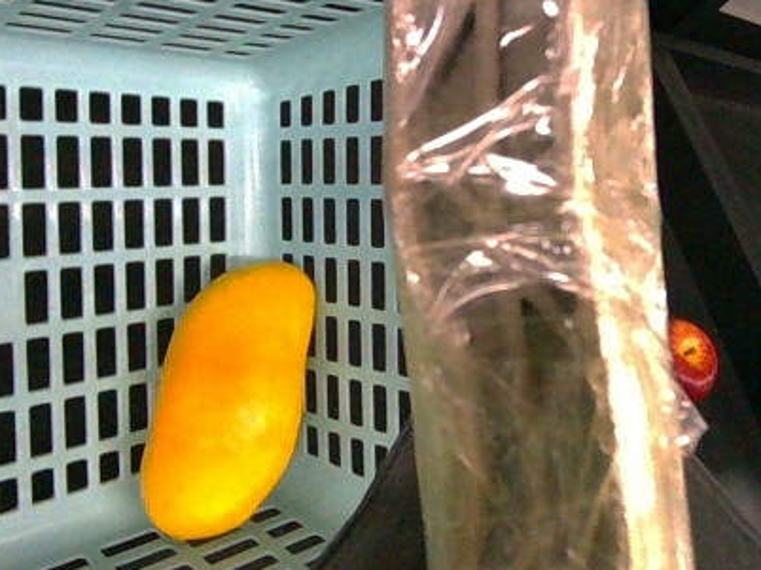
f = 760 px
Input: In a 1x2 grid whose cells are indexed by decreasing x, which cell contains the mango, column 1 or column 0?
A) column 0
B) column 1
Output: B)
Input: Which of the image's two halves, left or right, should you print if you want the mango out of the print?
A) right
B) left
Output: A)
